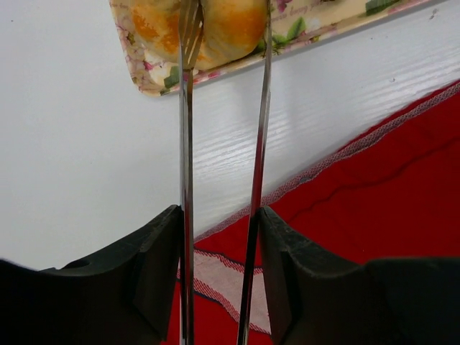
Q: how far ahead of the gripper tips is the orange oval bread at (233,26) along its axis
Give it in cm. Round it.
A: 10
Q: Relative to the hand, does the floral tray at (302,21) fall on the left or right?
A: right
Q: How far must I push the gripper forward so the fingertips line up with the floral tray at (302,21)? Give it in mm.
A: 128
